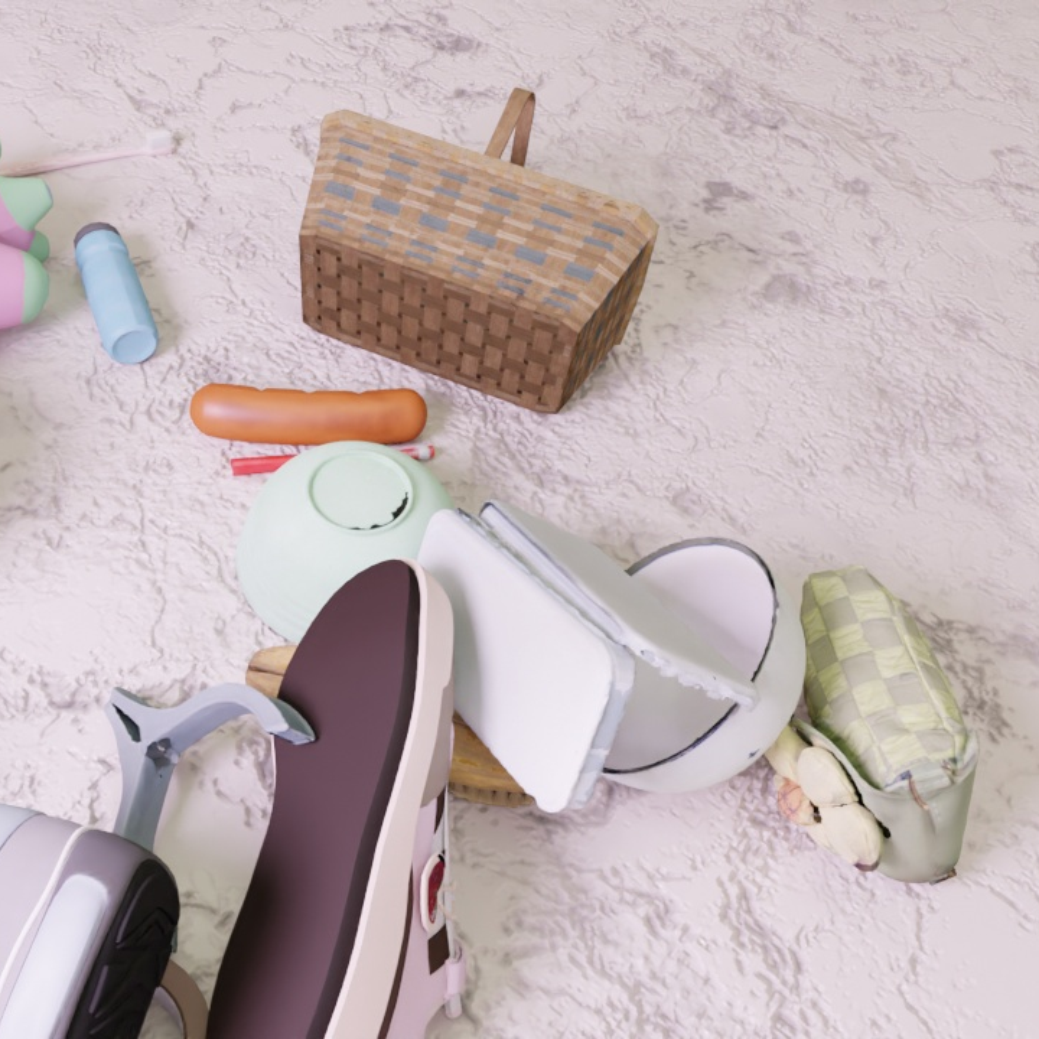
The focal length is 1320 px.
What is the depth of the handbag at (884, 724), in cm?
77.0
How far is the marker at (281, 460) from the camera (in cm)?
91.1
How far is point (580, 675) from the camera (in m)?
0.66
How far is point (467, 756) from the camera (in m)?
0.75
